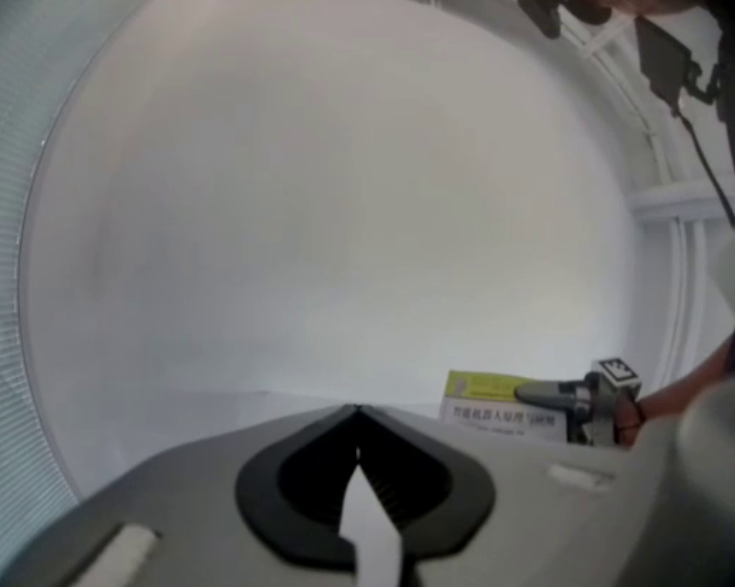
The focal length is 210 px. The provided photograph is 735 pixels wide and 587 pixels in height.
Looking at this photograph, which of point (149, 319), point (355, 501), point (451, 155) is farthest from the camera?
point (451, 155)

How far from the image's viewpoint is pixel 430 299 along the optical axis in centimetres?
60.3

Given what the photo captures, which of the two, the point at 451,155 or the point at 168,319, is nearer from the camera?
the point at 168,319

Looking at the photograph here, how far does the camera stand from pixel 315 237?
1.720 ft

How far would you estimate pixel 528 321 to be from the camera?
683 millimetres

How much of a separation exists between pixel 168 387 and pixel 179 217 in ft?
1.639

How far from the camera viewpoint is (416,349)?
60.6cm

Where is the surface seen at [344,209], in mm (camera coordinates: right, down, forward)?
(-58, -219, 534)

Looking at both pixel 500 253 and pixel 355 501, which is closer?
pixel 355 501

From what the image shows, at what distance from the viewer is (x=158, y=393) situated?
441 millimetres

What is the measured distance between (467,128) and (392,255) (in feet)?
1.712

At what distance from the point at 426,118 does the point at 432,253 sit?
429 millimetres

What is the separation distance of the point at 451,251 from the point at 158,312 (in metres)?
0.853

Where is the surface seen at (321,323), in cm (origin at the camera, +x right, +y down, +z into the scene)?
(-12.0, 7.9, 54.4)

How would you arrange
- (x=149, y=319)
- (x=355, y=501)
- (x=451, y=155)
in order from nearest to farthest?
(x=355, y=501) < (x=149, y=319) < (x=451, y=155)

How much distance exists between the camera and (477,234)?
24.34 inches

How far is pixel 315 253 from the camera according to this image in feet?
1.731

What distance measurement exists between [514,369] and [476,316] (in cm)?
29.1

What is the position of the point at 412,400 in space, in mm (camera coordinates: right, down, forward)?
(143, 332, 618)

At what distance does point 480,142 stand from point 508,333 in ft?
2.131

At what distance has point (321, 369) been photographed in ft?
1.816

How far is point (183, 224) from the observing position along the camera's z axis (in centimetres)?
44.0

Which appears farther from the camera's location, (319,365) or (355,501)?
(319,365)
